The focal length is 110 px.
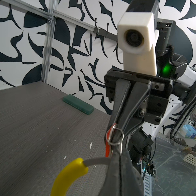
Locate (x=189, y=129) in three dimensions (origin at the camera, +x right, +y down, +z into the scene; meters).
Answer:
(0.593, 0.193, 0.620)

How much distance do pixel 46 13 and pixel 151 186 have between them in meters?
0.997

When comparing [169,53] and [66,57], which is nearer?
[169,53]

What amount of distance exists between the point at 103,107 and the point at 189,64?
0.623 metres

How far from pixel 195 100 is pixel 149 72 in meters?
0.646

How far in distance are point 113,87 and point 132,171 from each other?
0.120 m

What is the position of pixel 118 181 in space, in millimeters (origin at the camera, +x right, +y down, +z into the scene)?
(12, 44, 62)

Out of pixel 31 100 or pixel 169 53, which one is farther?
pixel 31 100

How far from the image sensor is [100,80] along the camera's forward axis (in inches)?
30.72

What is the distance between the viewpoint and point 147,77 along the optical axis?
148 mm

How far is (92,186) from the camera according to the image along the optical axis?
0.379m

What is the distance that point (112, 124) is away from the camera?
4.69 inches

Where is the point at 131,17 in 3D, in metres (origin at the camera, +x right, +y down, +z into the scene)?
(0.031, -0.069, 0.094)

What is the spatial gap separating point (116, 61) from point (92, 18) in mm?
287

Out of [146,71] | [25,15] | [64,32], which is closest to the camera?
[146,71]

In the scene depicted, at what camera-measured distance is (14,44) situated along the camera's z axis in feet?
2.214

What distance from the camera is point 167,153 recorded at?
56.5cm

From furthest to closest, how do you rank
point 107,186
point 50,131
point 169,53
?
point 50,131 > point 169,53 > point 107,186

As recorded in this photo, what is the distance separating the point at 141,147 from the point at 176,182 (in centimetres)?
23.3

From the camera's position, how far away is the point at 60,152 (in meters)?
0.455

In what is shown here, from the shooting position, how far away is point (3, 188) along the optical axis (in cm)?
34.5

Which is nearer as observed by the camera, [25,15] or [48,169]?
[48,169]

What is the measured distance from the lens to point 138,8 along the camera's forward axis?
9.7cm
